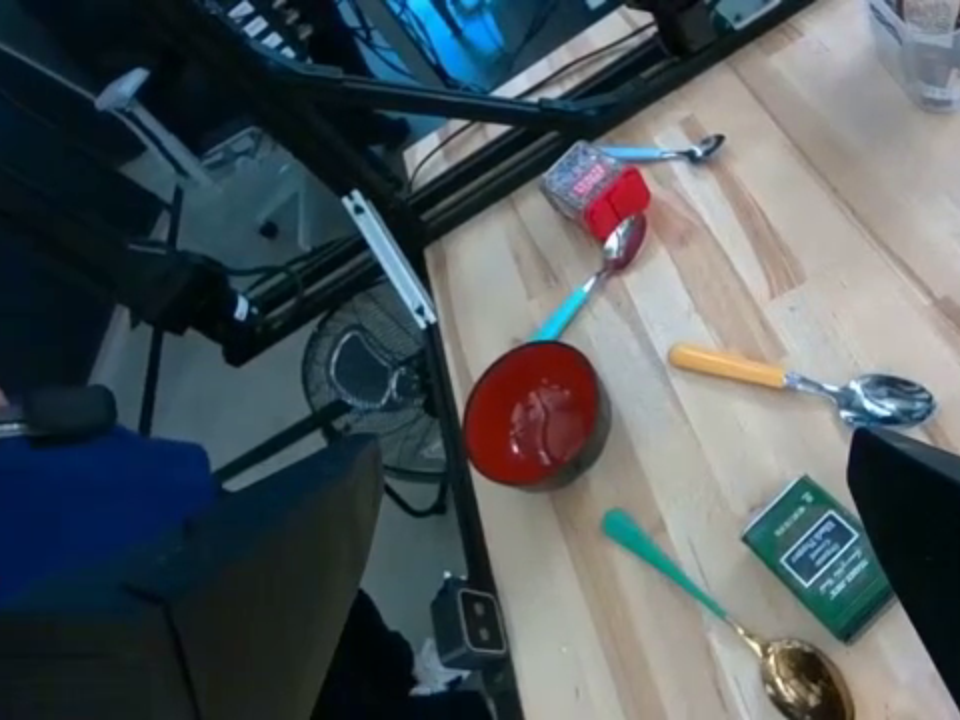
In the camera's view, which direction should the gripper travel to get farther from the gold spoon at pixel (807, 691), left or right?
left
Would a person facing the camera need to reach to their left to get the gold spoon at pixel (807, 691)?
yes
